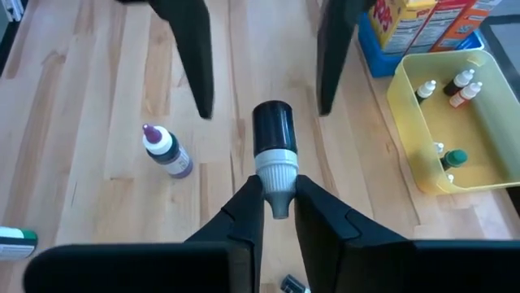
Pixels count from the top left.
The span of the small black bottle at <273, 130> from edge to edge is 1.7 centimetres.
The camera's distance to the small black bottle at <273, 130> comes out to 11.0 centimetres.
In camera coordinates, the yellow tray at <443, 114> has a depth of 38.8 centimetres.
